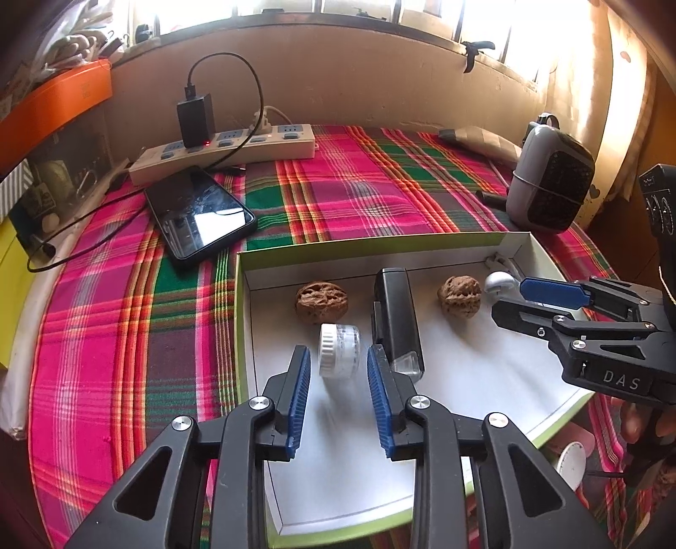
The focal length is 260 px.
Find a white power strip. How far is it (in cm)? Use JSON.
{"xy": [224, 149], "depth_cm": 26.1}
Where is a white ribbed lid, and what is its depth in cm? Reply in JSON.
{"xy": [338, 350], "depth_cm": 12.0}
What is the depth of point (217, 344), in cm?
14.2
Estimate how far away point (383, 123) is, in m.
0.437
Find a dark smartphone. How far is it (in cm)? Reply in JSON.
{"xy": [200, 215], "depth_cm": 20.1}
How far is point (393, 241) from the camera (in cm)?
16.2
